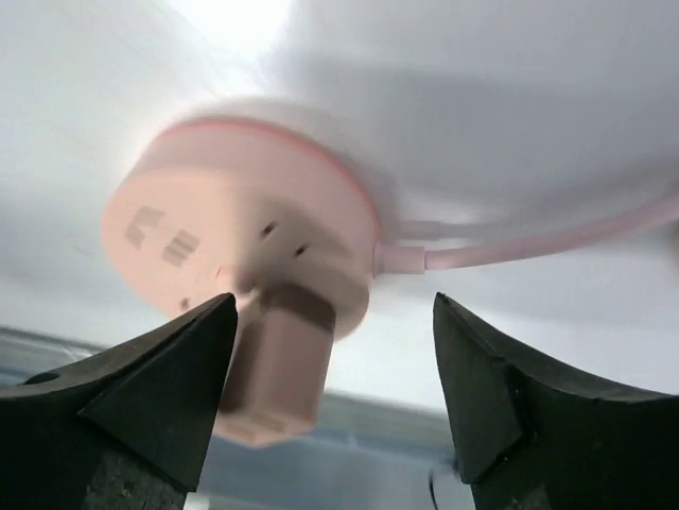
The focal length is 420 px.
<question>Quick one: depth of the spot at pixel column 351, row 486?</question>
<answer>439 mm or so.</answer>
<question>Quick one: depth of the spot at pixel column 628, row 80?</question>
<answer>110 mm or so.</answer>
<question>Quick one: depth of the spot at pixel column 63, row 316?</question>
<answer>271 mm or so.</answer>
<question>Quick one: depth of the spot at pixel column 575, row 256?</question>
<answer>159 mm or so.</answer>
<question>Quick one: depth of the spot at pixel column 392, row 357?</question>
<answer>238 mm or so.</answer>
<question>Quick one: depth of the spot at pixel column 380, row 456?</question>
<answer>360 mm or so.</answer>
